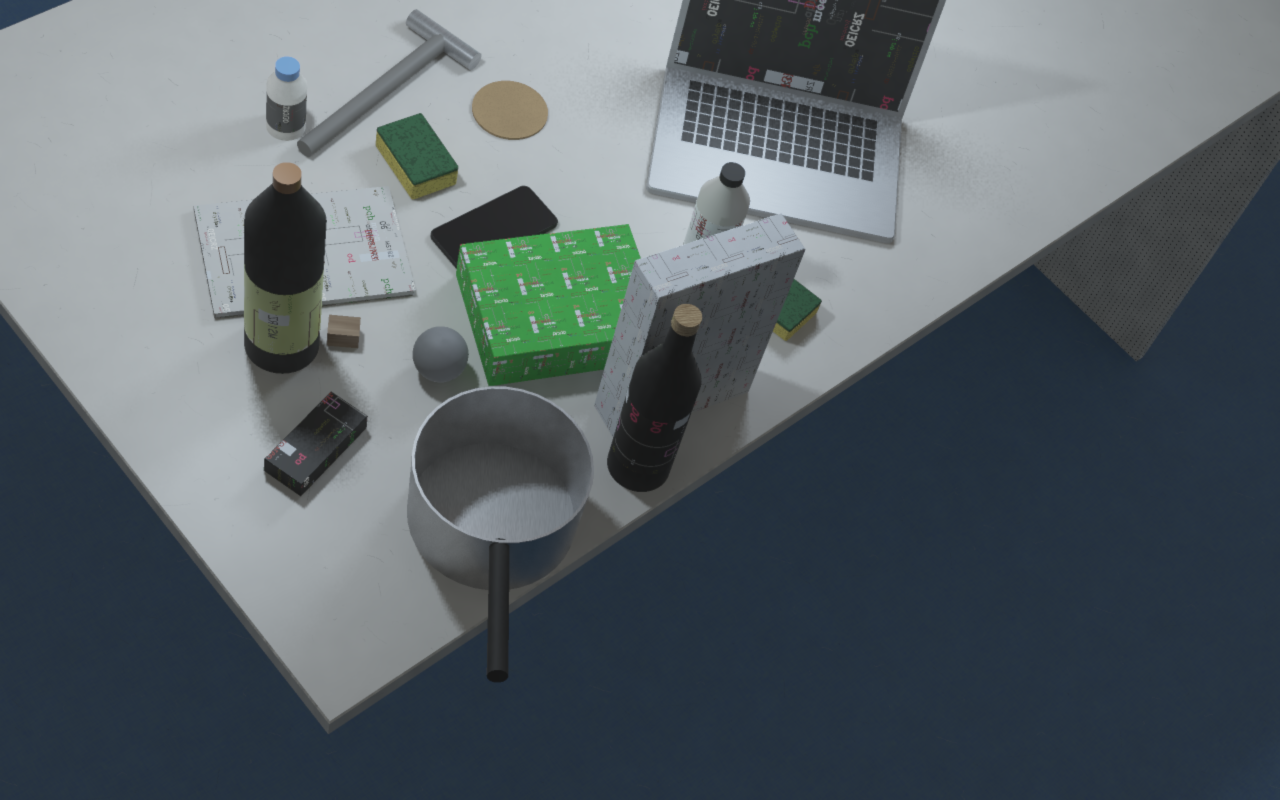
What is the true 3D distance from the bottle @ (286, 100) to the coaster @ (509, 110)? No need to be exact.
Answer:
Approx. 1 ft.
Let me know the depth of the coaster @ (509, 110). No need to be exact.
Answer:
Approx. 8 ft.
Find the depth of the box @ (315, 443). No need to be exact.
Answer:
Approx. 7 ft.
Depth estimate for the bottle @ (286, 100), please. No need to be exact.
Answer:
Approx. 8 ft.
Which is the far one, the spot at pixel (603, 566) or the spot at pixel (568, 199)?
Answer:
The spot at pixel (603, 566).
